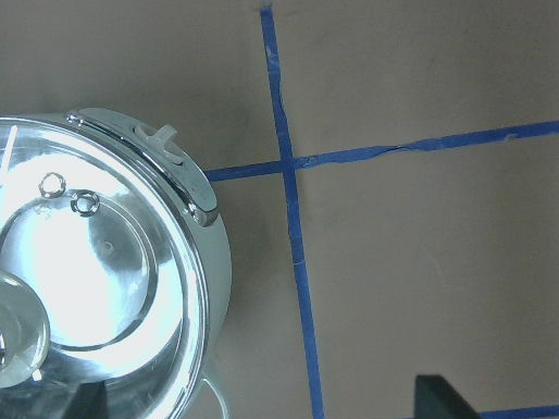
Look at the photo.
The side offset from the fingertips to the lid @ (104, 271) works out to 10 centimetres to the left.
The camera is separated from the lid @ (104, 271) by 40 centimetres.
